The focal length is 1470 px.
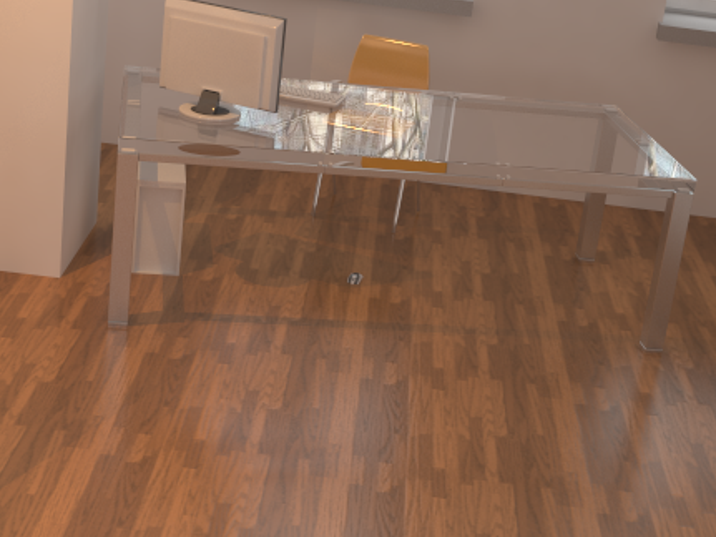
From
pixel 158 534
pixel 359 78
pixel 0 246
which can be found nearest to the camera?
pixel 158 534

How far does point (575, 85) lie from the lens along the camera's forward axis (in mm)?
7612

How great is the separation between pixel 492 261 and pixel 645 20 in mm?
1640

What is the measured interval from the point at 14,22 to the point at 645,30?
3.34 metres

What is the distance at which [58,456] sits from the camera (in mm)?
4689

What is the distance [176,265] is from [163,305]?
13.1 inches

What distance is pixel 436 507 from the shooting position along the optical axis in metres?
4.64

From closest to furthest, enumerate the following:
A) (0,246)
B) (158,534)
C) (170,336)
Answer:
(158,534)
(170,336)
(0,246)

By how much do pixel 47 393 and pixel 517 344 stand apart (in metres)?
1.91

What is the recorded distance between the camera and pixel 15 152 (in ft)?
19.2

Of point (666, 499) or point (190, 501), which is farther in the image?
point (666, 499)

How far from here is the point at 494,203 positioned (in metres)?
7.62

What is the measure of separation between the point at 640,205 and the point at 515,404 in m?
2.72

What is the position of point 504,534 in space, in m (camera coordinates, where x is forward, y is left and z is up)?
(4.54, -0.45, -0.82)

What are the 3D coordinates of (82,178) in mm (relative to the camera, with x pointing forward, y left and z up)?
(6248, 1164, 380)

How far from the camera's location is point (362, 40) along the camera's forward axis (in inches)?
282

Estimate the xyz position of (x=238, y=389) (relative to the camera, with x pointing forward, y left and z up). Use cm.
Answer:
(527, 43, -43)

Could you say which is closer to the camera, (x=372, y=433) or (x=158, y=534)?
(x=158, y=534)

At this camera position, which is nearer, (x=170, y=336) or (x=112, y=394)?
(x=112, y=394)

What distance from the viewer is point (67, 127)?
5824 mm

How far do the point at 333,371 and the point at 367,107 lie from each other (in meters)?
1.28

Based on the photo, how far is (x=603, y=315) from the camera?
634 cm

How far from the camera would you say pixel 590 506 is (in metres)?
4.76
